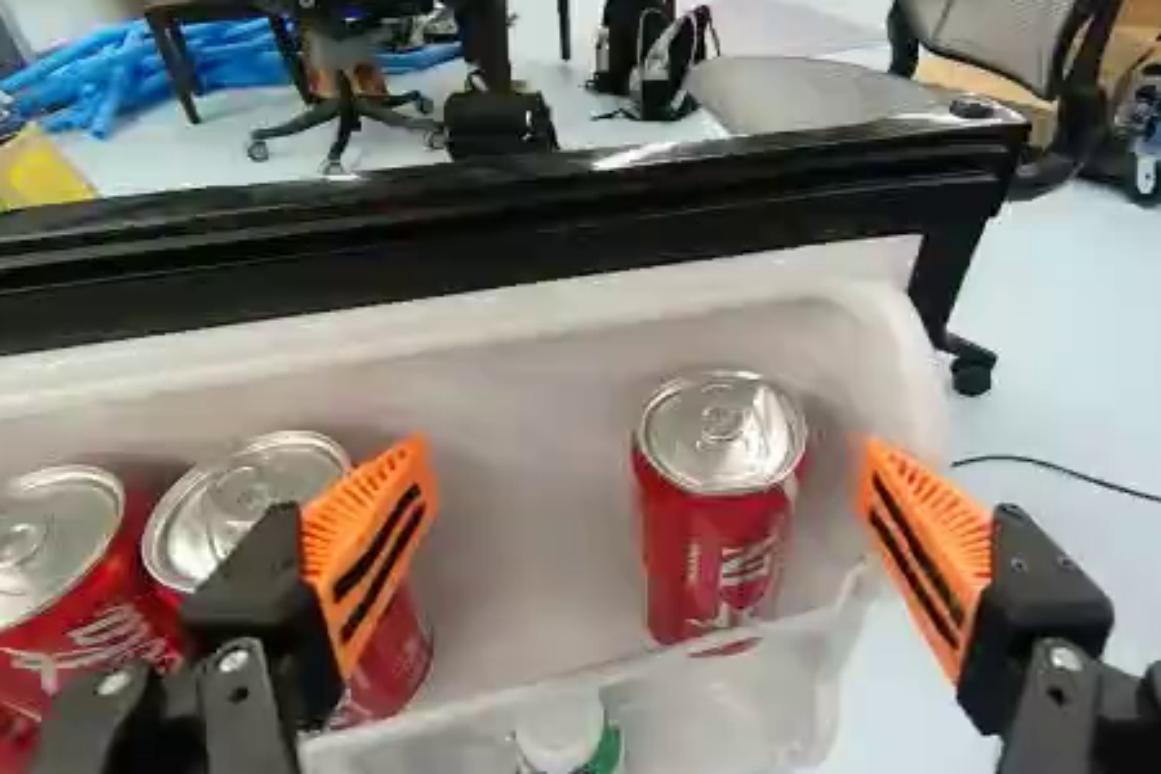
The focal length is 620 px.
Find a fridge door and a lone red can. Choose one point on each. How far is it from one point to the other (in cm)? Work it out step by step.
Fridge door: at (543, 377), depth ≈ 20.3 cm
Lone red can: at (715, 537), depth ≈ 18.7 cm
Difference in the image plane ≈ 7.3 cm
Depth difference = 20.3 - 18.7 = 1.6 cm
Straight-line distance = sqrt(difference in the image plane^2 + depth difference^2) = sqrt(7.3^2 + 1.6^2) = 7.5 cm
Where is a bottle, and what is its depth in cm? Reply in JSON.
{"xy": [568, 764], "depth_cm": 27.8}
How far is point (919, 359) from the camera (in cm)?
19.0
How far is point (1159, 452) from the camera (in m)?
1.13
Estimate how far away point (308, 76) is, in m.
2.49
